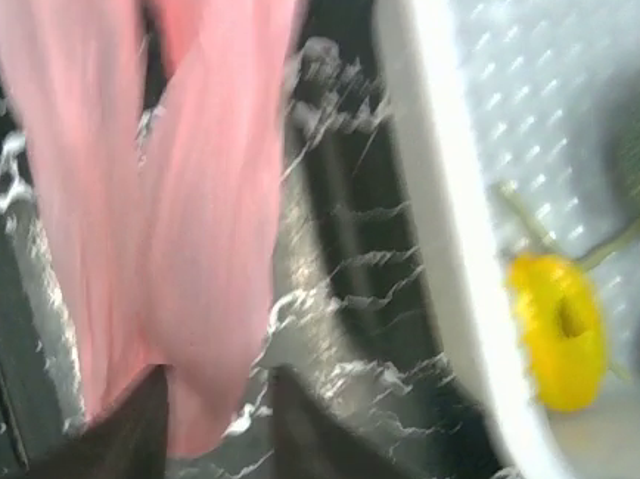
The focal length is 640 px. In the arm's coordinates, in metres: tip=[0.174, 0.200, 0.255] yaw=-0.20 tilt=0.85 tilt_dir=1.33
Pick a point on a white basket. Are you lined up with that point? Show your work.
White basket: at (531, 22)
Where the gripper would land if lowered vertically: (201, 314)
Offset right in the picture ≈ 0.198 m
Offset up in the picture ≈ 0.174 m
Picture right, in the arm's axes = (cos(yaw), sin(yaw)) = (cos(-0.20), sin(-0.20)) = (0.980, -0.199)
Picture up, in the arm's axes = (-sin(yaw), cos(yaw)) = (0.199, 0.980)
Move = offset right * picture right + offset up * picture up = 0.198 * (0.980, -0.199) + 0.174 * (0.199, 0.980) = (0.229, 0.131) m
Goal = tip + move = (0.174, 0.200) + (0.229, 0.131) = (0.403, 0.331) m
Length of the move = sqrt(0.229^2 + 0.131^2) = 0.264 m
Lined up (within 0.02 m)? 0.264 >= 0.02, so no
